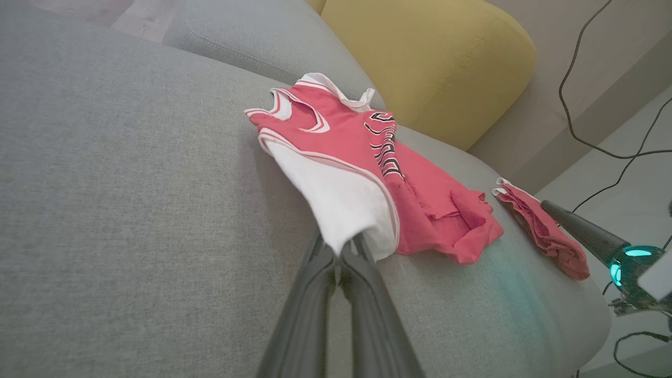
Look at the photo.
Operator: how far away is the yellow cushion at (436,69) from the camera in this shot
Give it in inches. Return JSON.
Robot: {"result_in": 26.7}
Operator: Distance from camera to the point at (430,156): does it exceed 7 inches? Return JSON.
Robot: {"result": true}
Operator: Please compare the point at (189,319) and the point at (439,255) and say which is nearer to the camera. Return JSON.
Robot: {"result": "point at (189,319)"}
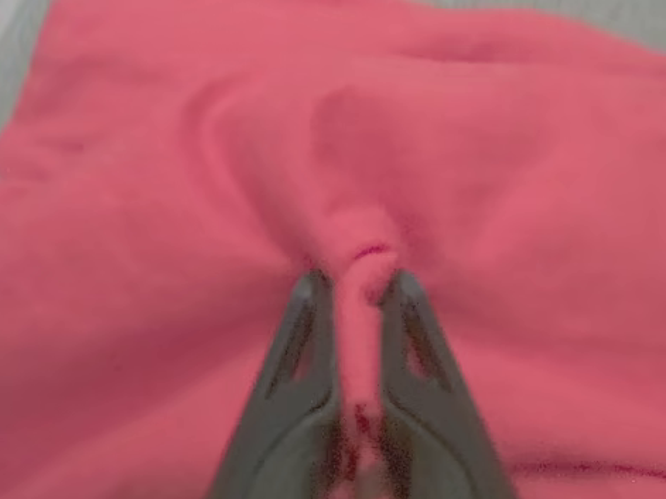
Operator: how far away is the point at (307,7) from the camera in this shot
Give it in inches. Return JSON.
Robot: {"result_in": 6.3}
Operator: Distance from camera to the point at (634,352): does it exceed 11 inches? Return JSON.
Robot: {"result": false}
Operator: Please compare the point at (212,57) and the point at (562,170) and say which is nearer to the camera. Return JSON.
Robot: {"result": "point at (562,170)"}
